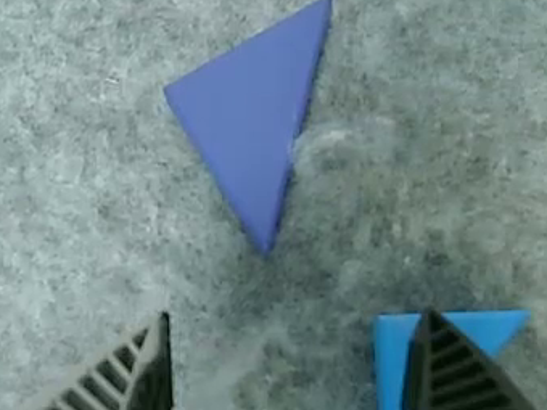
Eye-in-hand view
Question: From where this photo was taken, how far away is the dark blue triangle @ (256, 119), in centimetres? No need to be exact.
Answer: Around 17 centimetres.

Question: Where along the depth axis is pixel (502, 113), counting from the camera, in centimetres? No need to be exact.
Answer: Around 18 centimetres.

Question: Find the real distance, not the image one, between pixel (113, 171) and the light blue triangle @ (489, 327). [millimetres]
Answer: Around 96 millimetres.

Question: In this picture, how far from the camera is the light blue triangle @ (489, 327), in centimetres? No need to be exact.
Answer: Around 16 centimetres.

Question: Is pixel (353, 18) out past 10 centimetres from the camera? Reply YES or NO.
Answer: YES.

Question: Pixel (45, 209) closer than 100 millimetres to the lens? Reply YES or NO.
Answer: NO.

